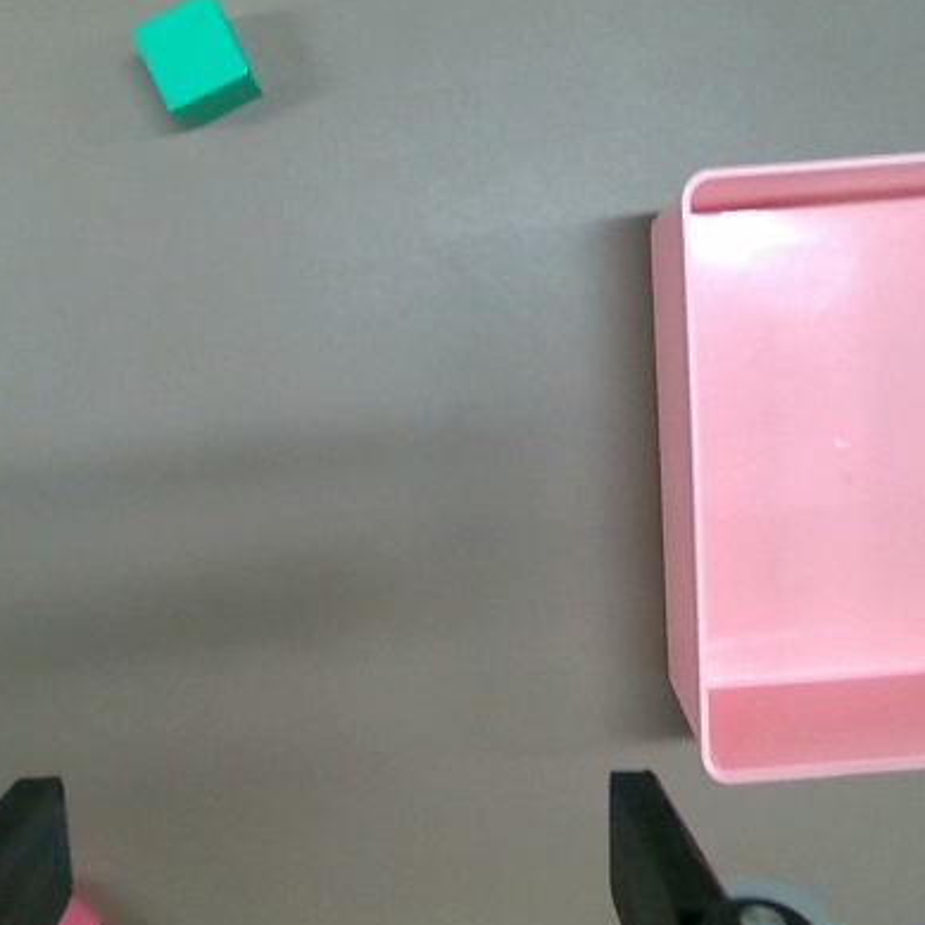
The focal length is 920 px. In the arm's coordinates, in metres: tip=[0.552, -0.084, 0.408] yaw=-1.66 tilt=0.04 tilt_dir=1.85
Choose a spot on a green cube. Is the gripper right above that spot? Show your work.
Green cube: pixel (191, 53)
Spot straight below the gripper: (403, 458)
Error right in the image ≈ -0.111 m
Error up in the image ≈ 0.232 m
Image right, in the arm's axes = (cos(yaw), sin(yaw)) = (cos(-1.66), sin(-1.66)) = (-0.089, -0.996)
Image up, in the arm's axes = (-sin(yaw), cos(yaw)) = (0.996, -0.089)
Move = error right * image right + error up * image up = -0.111 * (-0.089, -0.996) + 0.232 * (0.996, -0.089) = (0.241, 0.090) m
New position = tip + move = (0.552, -0.084) + (0.241, 0.090) = (0.793, 0.006) m
Distance to move = sqrt(0.241^2 + 0.090^2) = 0.257 m
Lined up (within 0.02 m)? 0.257 >= 0.02, so no
